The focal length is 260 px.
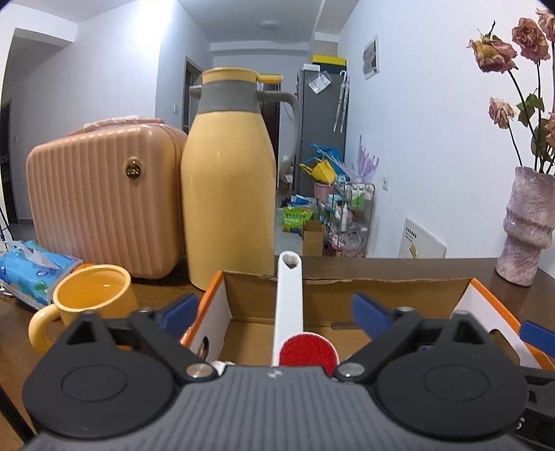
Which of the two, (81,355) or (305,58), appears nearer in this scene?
(81,355)

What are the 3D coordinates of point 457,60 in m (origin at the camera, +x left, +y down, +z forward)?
(-0.795, -0.755, 0.738)

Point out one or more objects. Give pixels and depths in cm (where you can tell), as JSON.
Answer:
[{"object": "yellow mug", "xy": [90, 298], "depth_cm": 25.1}, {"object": "yellow thermos jug", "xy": [228, 180], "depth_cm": 31.9}, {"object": "pink ribbed case", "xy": [103, 197], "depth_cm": 31.2}, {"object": "blue wipes pack", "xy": [31, 267]}, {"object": "open cardboard box", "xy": [392, 289], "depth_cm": 28.2}]

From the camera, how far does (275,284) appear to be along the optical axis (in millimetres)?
287

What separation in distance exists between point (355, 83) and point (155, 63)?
2.04 m

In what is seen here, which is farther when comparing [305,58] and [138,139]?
[305,58]

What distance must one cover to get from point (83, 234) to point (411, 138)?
1548mm

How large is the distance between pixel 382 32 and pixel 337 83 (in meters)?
1.10

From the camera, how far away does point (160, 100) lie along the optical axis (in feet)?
7.45

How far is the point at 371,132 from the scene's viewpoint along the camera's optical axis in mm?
1936

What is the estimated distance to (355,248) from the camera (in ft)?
6.74

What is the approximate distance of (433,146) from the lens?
1.08m

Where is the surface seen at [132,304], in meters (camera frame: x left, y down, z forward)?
(0.152, 0.077, 0.237)

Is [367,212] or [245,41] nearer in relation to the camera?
[367,212]

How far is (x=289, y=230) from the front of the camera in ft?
8.96

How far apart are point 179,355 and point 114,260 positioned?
36.0cm

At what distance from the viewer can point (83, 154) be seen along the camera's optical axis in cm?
28.7

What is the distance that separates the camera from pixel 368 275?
42.5cm
